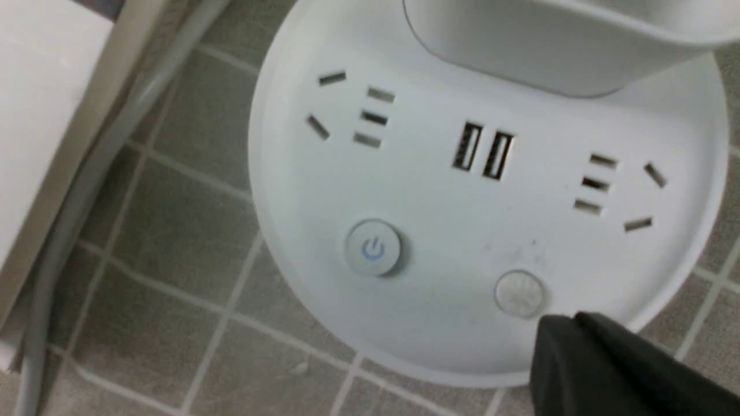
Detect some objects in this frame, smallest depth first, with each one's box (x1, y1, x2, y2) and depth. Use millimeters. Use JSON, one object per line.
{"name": "white plastic box", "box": [404, 0, 740, 96], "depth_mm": 102}
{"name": "white round power strip", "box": [249, 0, 728, 387], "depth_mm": 144}
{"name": "grey cable", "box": [14, 0, 231, 416], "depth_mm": 165}

